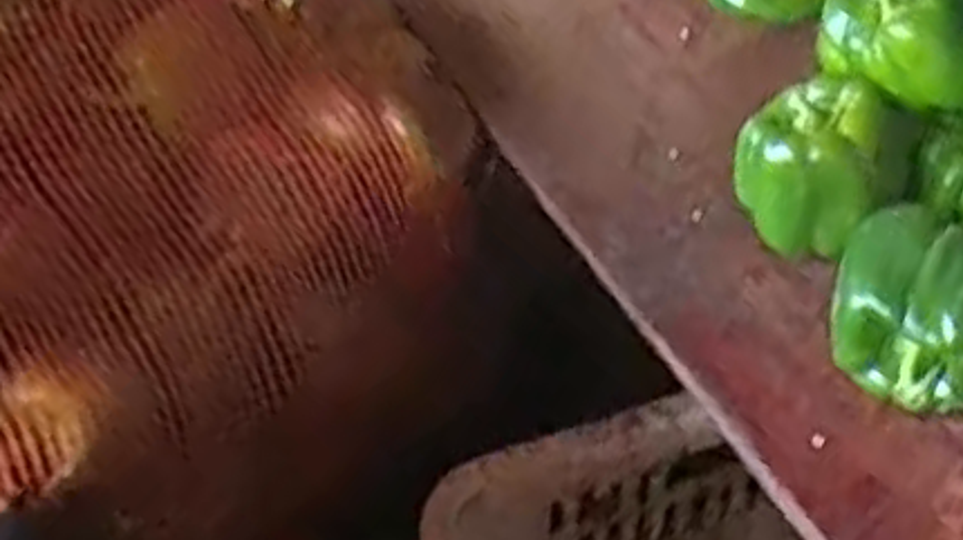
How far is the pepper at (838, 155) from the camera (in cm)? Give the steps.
Opposite edges: (767, 248), (909, 112)
Physical span ~ 9.5 cm
Span in the image = sqrt((909 - 767)**2 + (248 - 112)**2) = 197 px
Focal length ~ 1330 px
Distance from the camera = focal length * physical span / span in the image = 1330 * 9.5 / 197 = 64.1 cm
